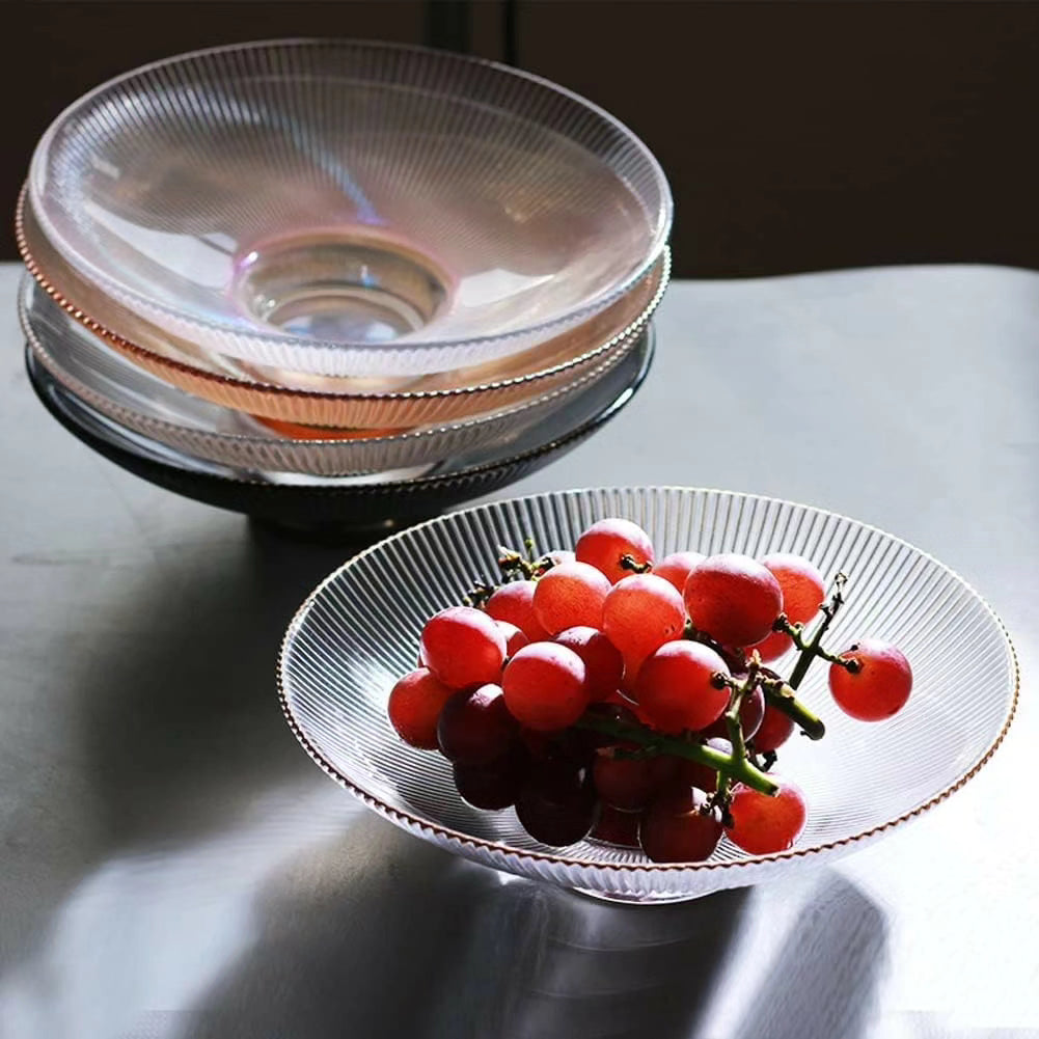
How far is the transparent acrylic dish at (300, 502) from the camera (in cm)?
78.6
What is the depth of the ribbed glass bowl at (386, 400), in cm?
81.0
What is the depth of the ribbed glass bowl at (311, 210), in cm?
95.8
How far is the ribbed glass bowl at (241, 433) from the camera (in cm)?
80.2
